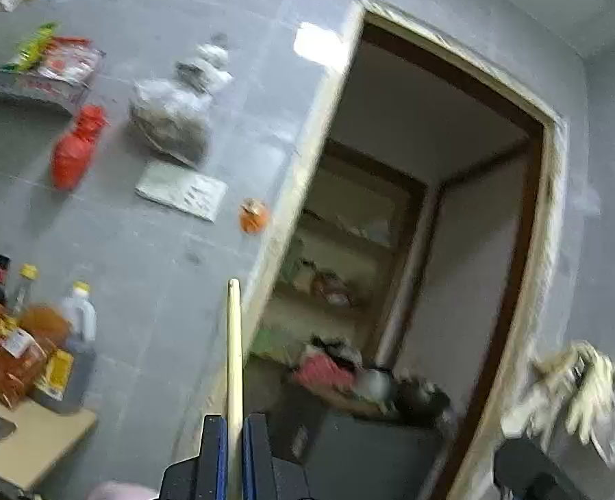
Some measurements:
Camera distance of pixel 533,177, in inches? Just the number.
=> 47.2
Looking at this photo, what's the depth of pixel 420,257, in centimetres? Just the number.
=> 219.7
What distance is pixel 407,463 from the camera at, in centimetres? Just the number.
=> 128.4
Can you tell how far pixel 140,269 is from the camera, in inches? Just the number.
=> 31.8
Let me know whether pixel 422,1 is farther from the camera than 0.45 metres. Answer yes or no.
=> yes
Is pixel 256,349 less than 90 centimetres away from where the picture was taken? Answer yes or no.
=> no
